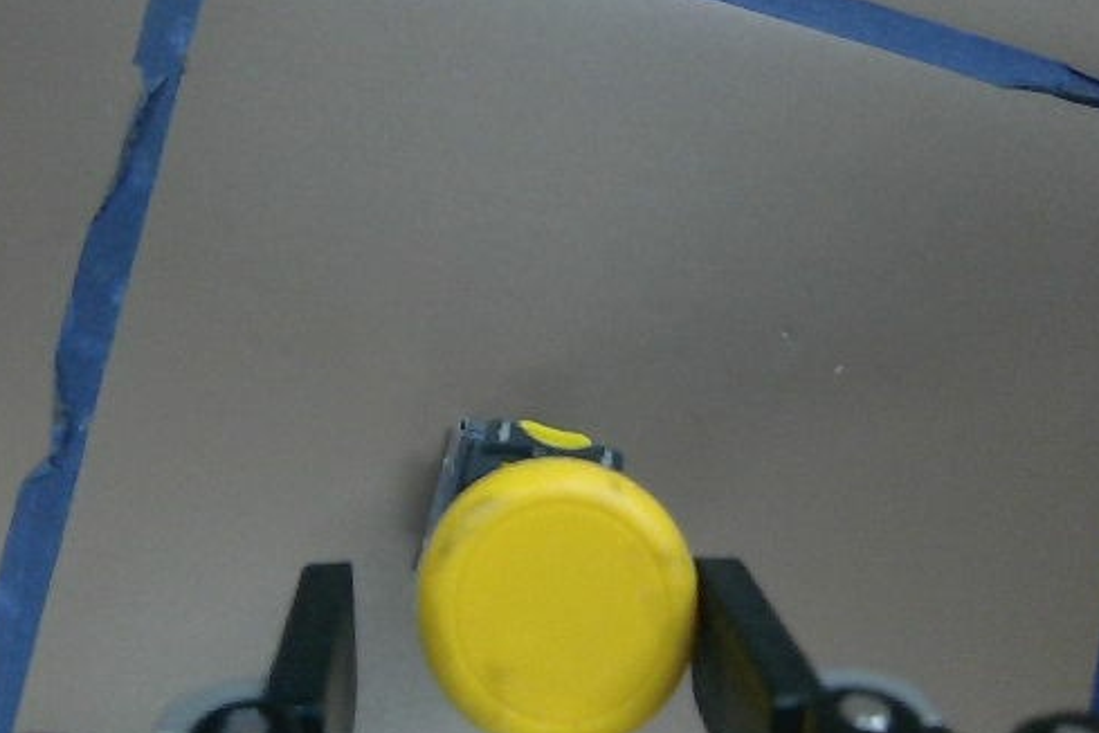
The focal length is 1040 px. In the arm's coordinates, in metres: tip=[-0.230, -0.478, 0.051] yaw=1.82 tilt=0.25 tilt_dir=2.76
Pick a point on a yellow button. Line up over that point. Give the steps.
Yellow button: at (556, 574)
Spot straight below the gripper: (521, 626)
Offset right in the picture ≈ 0.000 m
Offset up in the picture ≈ 0.012 m
Picture right, in the arm's axes = (cos(yaw), sin(yaw)) = (cos(1.82), sin(1.82)) = (-0.247, 0.969)
Picture up, in the arm's axes = (-sin(yaw), cos(yaw)) = (-0.969, -0.247)
Move = offset right * picture right + offset up * picture up = 0.000 * (-0.247, 0.969) + 0.012 * (-0.969, -0.247) = (-0.012, -0.003) m
Goal = tip + move = (-0.230, -0.478) + (-0.012, -0.003) = (-0.242, -0.481) m
Distance to move = sqrt((-0.012)^2 + (-0.003)^2) = 0.012 m
Lined up already (within 0.02 m)? 0.012 < 0.02, so yes
